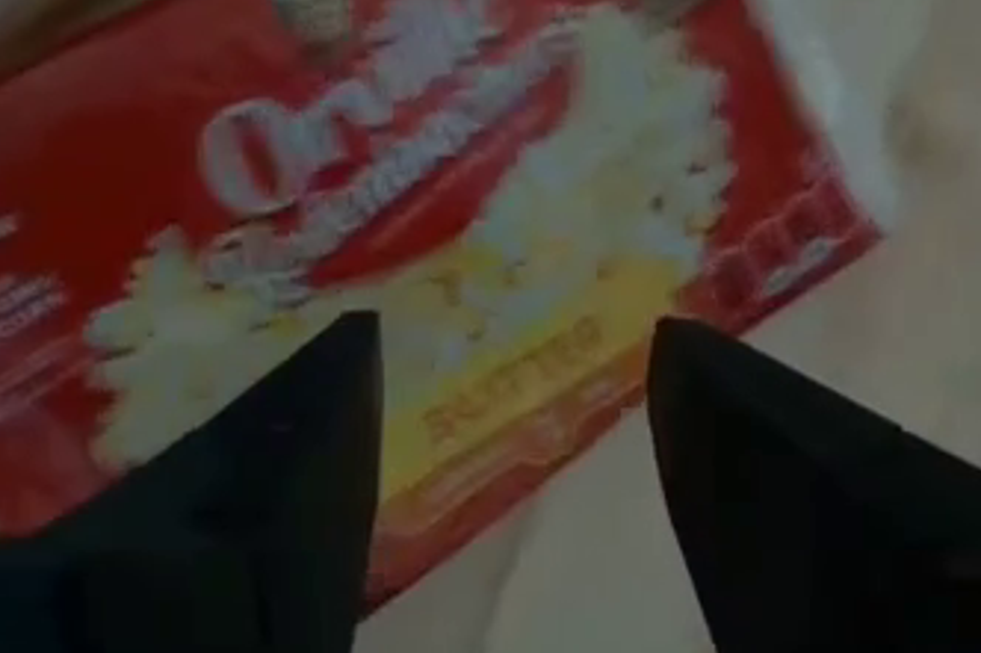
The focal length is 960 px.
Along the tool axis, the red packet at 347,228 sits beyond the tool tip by 41 mm.
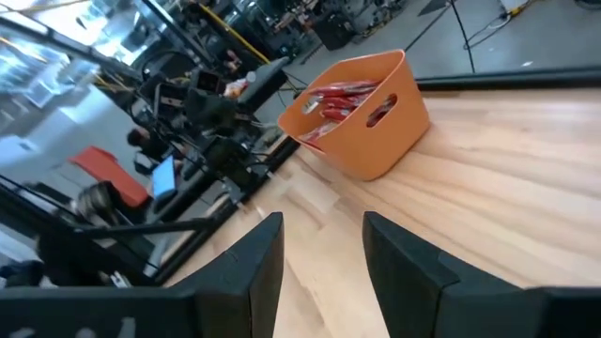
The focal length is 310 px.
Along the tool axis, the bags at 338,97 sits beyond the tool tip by 423 mm.
